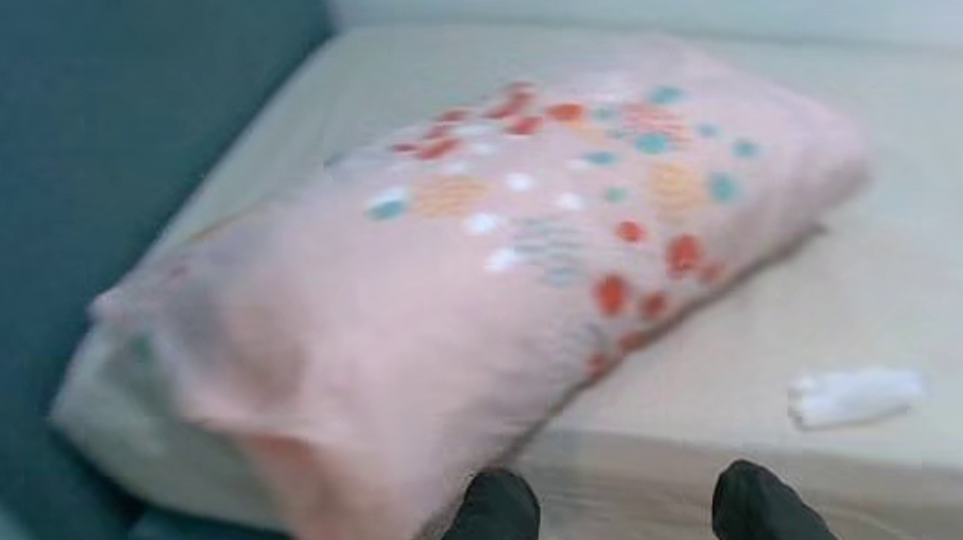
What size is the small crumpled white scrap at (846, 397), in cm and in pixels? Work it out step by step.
Real span ≈ 11.3 cm
Opposite edges: (790, 404), (924, 389)
Apparent span = √((924 − 790)² + (404 − 389)²) = 135 px
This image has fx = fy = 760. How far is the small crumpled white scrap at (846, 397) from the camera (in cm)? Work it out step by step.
Depth = focal length × real span ÷ apparent span = 760 × 11.3 ÷ 135 = 63.6 cm
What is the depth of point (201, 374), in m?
0.565
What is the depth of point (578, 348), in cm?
55.1
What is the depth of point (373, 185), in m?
0.577
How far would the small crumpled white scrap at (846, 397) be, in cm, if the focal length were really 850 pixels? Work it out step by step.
Depth = focal length × real span ÷ apparent span = 850 × 11.3 ÷ 135 = 71.1 cm
